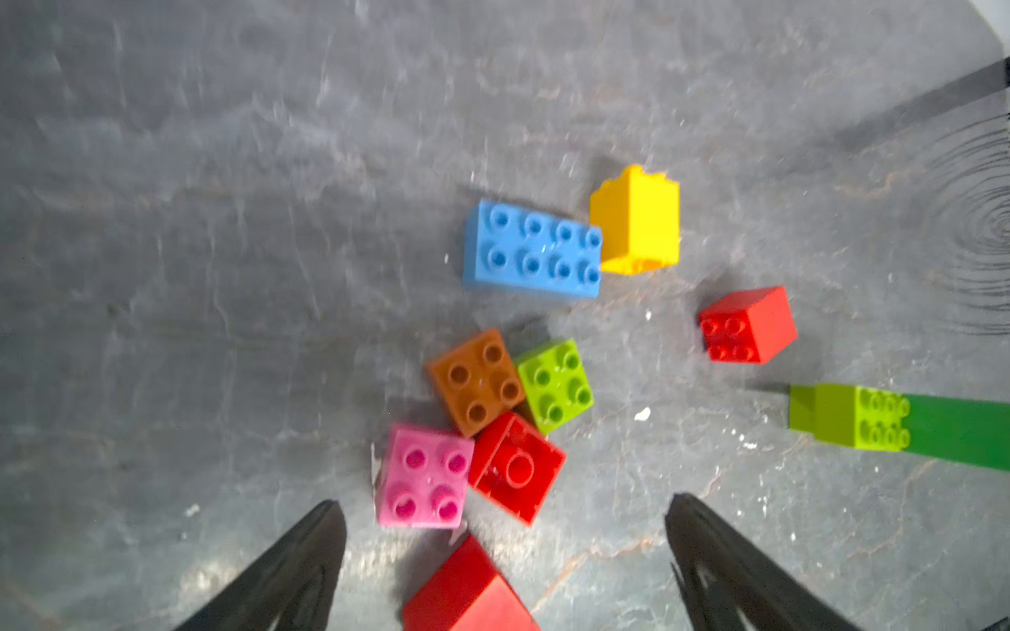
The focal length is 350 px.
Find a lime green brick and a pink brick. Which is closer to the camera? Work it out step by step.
Lime green brick: pixel (552, 373), depth ≈ 15.8 cm
Pink brick: pixel (426, 465), depth ≈ 13.0 cm
Depths: 13.0 < 15.8
Closer: pink brick
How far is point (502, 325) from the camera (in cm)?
17.1
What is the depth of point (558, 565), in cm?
17.7
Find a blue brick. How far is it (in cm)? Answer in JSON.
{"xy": [531, 251], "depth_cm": 15.6}
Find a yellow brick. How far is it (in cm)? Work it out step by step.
Location: (636, 202)
Endpoints: (590, 220), (678, 220)
Apparent size = 678 - 590 = 88 px
Actual size ≈ 4.3 cm
Depth = focal length · actual size / apparent size = 350 · 4.3 / 88 = 17.1 cm
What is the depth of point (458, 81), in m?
0.168
